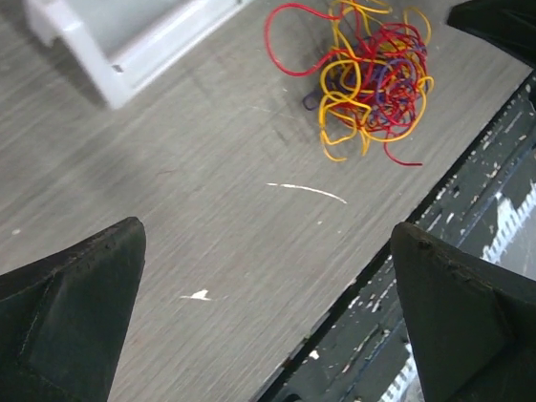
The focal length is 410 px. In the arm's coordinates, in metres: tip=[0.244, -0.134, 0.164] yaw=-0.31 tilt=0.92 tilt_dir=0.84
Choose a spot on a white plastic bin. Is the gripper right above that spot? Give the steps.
White plastic bin: pixel (131, 0)
Where the gripper would land: (165, 189)
Error right in the picture: about -0.021 m
Error up in the picture: about 0.122 m
Picture right, in the arm's axes = (cos(yaw), sin(yaw)) = (cos(-0.31), sin(-0.31)) = (0.952, -0.305)
Picture up, in the arm's axes = (-sin(yaw), cos(yaw)) = (0.305, 0.952)
Move = error right * picture right + error up * picture up = -0.021 * (0.952, -0.305) + 0.122 * (0.305, 0.952) = (0.017, 0.123) m
New position = tip + move = (0.244, -0.134) + (0.017, 0.123) = (0.261, -0.011) m
Length of the move = sqrt(0.017^2 + 0.123^2) = 0.124 m
Lined up (within 0.02 m)? 0.124 >= 0.02, so no
